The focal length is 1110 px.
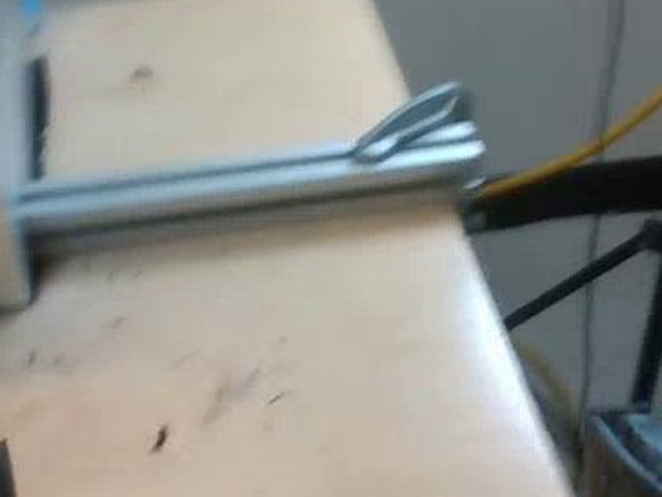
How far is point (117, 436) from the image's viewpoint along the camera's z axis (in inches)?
19.18

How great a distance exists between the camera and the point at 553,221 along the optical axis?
1794 millimetres

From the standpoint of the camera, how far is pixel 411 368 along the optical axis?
51.3 centimetres

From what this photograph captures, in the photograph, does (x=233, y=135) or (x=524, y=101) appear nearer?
(x=233, y=135)

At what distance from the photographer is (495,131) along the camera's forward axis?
165.8 centimetres

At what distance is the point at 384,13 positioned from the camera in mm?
1489

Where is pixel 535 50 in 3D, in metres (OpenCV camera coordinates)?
(0.285, -0.277, 1.577)

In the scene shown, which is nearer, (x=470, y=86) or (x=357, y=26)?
(x=357, y=26)

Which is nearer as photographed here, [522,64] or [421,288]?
[421,288]

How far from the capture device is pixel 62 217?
22.20 inches

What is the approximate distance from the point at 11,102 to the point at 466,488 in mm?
323

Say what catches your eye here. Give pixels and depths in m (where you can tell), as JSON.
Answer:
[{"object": "yellow cable", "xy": [659, 106]}, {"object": "metal clip", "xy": [413, 121], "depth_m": 0.603}]

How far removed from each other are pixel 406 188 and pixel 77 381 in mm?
203

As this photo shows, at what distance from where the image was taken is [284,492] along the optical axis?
0.462 m

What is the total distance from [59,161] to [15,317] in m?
0.132

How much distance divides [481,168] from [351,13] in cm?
21.3

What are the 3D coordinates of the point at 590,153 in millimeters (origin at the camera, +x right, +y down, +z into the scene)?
(252, -92, 1103)

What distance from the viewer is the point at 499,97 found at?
161.9cm
